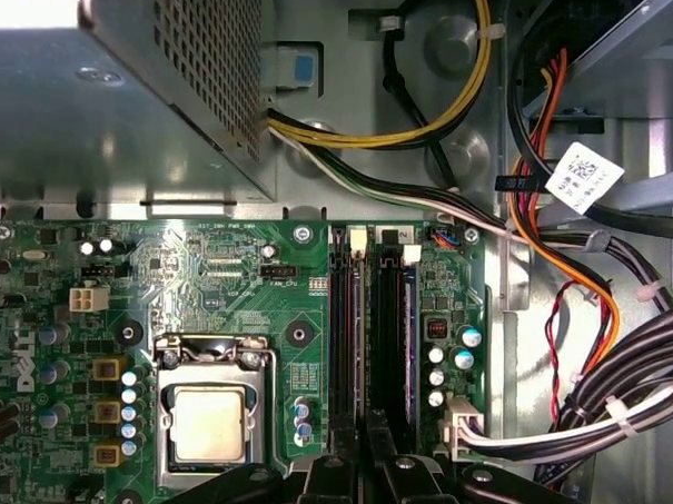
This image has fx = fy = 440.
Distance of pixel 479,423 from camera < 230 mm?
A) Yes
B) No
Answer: A) Yes
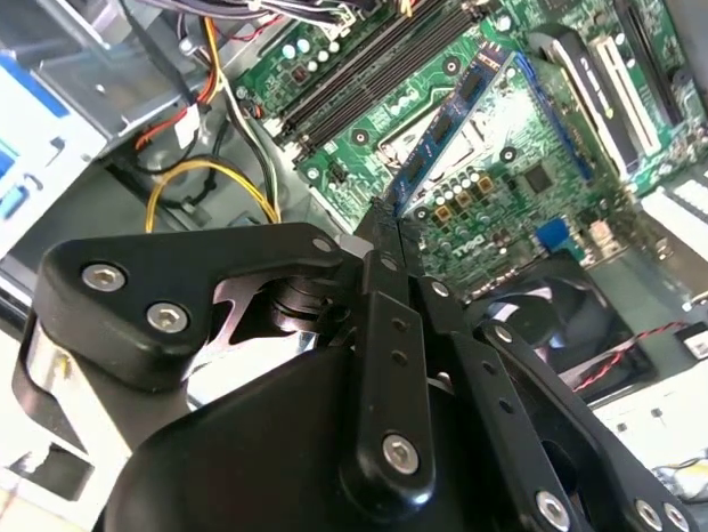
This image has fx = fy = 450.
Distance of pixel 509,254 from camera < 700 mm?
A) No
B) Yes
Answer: B) Yes
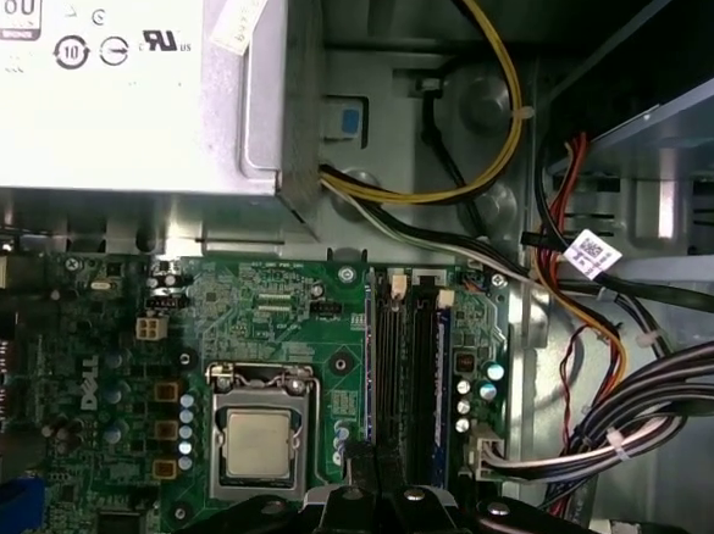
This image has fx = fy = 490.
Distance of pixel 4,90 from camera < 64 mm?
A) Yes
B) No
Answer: B) No
